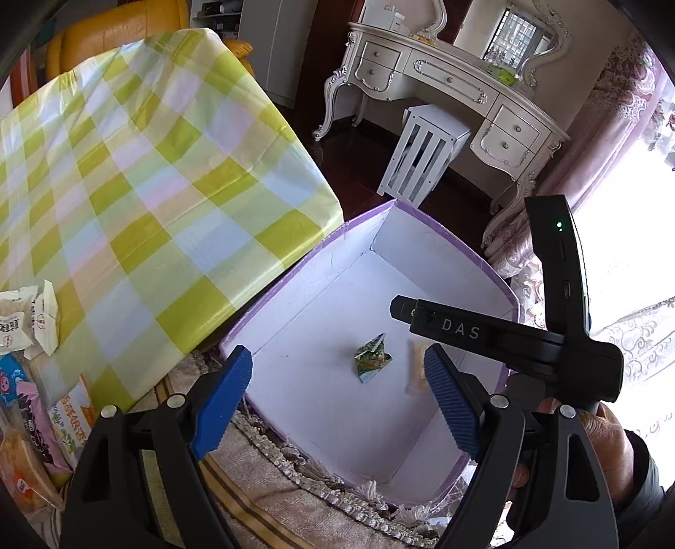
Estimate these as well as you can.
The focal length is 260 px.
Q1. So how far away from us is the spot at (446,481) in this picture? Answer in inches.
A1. 6.8 in

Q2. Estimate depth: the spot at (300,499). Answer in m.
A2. 0.103 m

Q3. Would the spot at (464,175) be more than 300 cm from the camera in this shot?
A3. no

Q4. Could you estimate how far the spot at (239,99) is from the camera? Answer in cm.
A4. 23.2 cm

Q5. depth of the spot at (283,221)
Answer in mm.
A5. 244 mm

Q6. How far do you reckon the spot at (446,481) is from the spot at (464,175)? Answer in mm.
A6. 1768 mm

